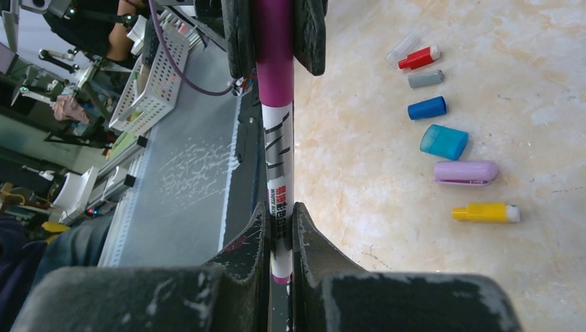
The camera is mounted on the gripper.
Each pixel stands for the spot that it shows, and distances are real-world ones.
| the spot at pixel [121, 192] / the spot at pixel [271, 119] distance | 80.4 centimetres |
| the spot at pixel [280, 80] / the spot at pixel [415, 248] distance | 20.6 centimetres |
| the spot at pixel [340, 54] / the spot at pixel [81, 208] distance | 87.6 centimetres |
